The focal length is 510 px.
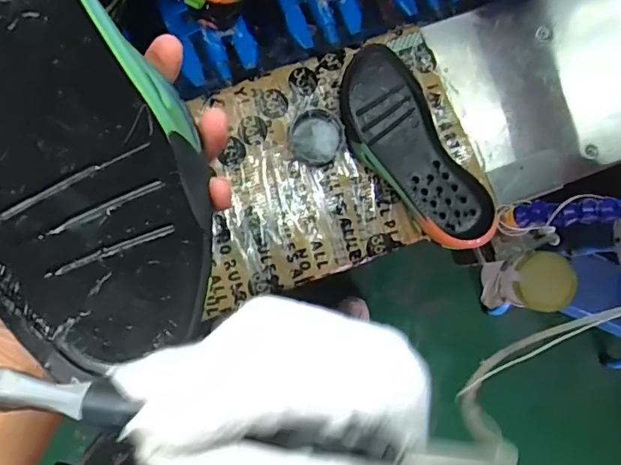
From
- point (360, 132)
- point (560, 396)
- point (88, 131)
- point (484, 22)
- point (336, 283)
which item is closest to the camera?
point (88, 131)

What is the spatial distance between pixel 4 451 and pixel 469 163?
0.528m

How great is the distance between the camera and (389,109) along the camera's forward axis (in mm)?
584

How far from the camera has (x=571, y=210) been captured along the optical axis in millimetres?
522

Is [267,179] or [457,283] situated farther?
[457,283]

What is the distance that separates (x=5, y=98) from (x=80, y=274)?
79 millimetres

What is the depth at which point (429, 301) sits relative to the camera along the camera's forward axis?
1344 millimetres

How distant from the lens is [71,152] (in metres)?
0.213

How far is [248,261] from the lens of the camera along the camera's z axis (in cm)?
57.2

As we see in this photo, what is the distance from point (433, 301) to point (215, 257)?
2.942ft

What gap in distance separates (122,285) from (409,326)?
1177 mm

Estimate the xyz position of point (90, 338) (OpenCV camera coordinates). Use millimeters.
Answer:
(-102, 49, 234)

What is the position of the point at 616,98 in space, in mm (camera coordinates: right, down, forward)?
(485, -212, 802)

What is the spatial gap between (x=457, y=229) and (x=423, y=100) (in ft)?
0.505

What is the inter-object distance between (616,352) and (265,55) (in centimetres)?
122.0

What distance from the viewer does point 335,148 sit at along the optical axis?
584mm

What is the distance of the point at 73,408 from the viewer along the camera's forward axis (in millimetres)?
183

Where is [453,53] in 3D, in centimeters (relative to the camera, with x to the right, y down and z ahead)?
(17.3, -21.7, 61.5)

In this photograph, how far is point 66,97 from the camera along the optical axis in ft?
0.665

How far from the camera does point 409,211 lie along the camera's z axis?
23.23 inches

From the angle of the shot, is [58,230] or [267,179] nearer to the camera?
[58,230]

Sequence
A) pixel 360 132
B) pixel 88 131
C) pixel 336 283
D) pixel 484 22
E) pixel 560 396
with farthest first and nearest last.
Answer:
pixel 560 396
pixel 336 283
pixel 484 22
pixel 360 132
pixel 88 131
